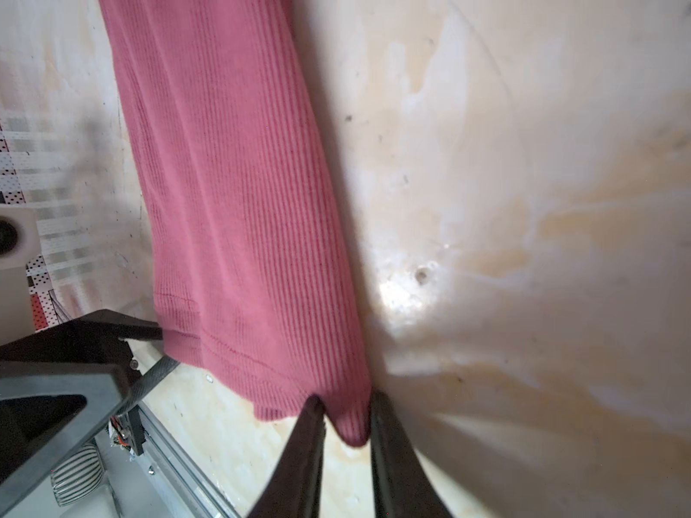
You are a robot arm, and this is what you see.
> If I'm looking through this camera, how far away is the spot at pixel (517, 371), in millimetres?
Roughly 67mm from the viewpoint.
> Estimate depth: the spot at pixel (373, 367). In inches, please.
It's 3.7in away.
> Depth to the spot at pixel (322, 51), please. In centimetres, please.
Close to 7.5cm.
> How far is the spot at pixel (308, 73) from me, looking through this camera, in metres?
Close to 0.079m.
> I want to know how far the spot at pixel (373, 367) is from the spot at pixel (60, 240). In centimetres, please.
Straight line: 46.0cm.
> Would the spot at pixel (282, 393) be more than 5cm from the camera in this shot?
Yes.
